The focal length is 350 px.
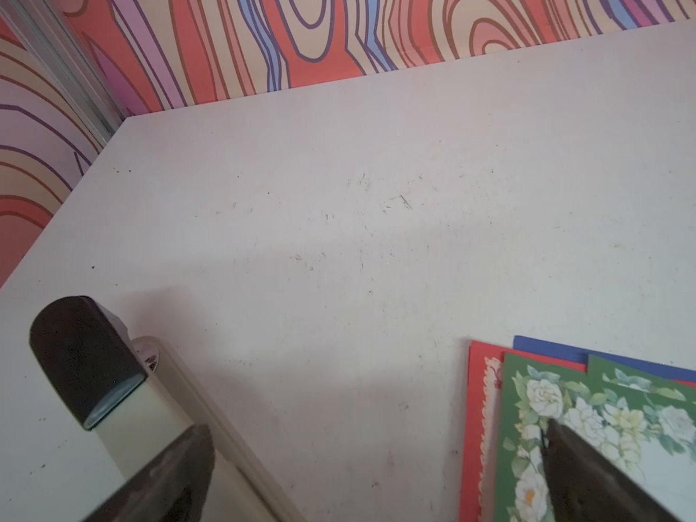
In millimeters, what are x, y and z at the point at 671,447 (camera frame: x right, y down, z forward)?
(132, 71, 132)

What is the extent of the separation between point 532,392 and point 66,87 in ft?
1.666

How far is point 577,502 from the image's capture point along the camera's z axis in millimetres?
78

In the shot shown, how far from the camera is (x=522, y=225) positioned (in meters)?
0.216

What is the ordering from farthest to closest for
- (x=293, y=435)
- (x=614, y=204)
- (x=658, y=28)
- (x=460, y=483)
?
(x=658, y=28) → (x=614, y=204) → (x=293, y=435) → (x=460, y=483)

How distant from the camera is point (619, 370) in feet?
0.498

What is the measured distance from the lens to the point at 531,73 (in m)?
0.328

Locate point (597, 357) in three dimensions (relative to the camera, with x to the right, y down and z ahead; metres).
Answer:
(0.119, 0.043, 0.156)

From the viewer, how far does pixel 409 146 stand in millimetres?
290

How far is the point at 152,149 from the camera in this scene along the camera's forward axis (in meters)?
0.359

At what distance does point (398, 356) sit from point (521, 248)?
0.101 m

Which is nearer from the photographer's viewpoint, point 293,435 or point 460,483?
point 460,483

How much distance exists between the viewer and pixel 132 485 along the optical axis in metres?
0.075

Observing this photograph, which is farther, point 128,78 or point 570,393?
point 128,78

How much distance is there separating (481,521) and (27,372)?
26.0 centimetres

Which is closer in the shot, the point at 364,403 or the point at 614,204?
the point at 364,403

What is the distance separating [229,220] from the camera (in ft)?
0.897

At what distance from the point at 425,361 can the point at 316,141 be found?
0.724 ft

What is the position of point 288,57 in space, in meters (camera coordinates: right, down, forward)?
(-0.067, -0.223, 0.404)

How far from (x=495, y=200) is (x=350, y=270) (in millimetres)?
112

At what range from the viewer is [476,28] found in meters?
0.385

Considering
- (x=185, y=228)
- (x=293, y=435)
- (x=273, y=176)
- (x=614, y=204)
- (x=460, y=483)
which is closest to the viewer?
(x=460, y=483)

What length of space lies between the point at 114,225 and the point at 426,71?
32.9 cm
